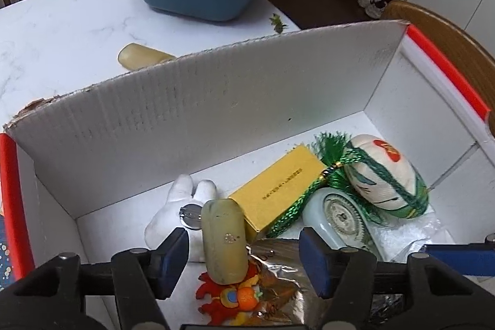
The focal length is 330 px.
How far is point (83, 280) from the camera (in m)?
0.085
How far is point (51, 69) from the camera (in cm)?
29.7
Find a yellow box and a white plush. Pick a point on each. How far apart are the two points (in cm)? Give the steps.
Yellow box: at (273, 192), depth: about 21.0 cm
White plush: at (181, 194), depth: about 21.2 cm
Offset in the image plane: about 6.0 cm
Depth offset = 21.2 - 21.0 = 0.2 cm
Straight-line distance = sqrt(offset in the image plane^2 + depth offset^2) = sqrt(6.0^2 + 0.2^2) = 6.0 cm
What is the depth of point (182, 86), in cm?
17.3
